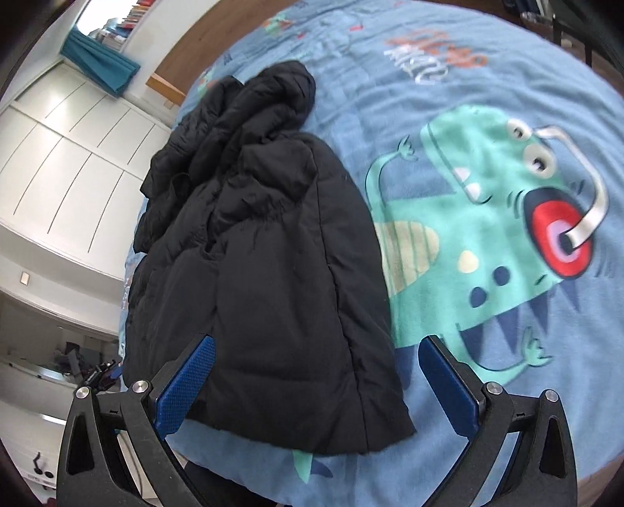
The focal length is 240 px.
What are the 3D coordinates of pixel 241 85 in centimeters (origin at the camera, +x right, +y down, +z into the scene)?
(-13.4, -31.9, 32.1)

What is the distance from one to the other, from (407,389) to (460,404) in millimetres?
80

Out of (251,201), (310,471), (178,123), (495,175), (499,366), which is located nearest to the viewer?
(499,366)

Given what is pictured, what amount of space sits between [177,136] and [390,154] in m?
0.371

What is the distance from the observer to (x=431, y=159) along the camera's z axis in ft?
0.513

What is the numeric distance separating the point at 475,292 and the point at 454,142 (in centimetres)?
11.6

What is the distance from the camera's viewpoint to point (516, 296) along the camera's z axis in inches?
4.12

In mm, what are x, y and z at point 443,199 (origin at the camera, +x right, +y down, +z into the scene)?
(87, -46, 145)

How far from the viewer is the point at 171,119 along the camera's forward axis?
59.85 inches

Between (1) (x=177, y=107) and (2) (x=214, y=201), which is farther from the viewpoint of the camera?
(1) (x=177, y=107)

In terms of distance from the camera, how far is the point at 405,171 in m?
0.167

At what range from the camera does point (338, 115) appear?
24.1cm

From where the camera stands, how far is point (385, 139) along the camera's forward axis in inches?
7.41

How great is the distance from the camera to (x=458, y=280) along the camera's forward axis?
13.0 centimetres

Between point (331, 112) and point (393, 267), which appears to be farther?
point (331, 112)

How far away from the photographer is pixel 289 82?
0.261m

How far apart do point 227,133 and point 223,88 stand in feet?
0.488
